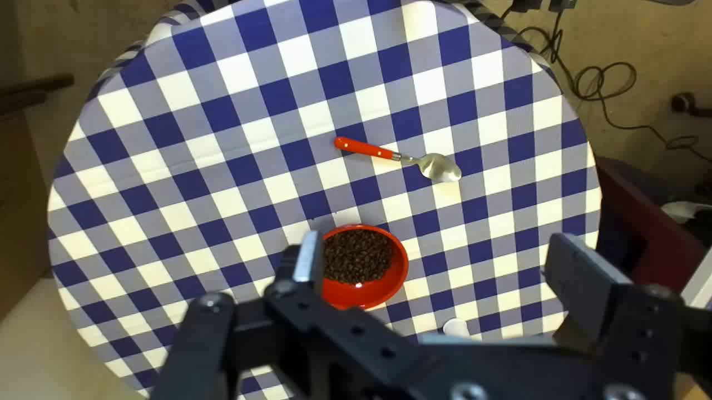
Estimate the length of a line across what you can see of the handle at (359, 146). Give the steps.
True span ≈ 8.8 cm
Endpoints: (334, 141), (393, 155)
Span in the image = √((393 - 334)² + (155 - 141)²) = 61 px
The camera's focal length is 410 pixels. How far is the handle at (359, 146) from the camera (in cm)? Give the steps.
Depth = focal length · true span / span in the image = 410 · 8.8 / 61 = 59.1 cm
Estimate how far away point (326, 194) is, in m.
0.622
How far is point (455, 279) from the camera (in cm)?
71.9
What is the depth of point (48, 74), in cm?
128.2
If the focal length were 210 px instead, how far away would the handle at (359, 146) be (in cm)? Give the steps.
Depth = focal length · true span / span in the image = 210 · 8.8 / 61 = 30.3 cm
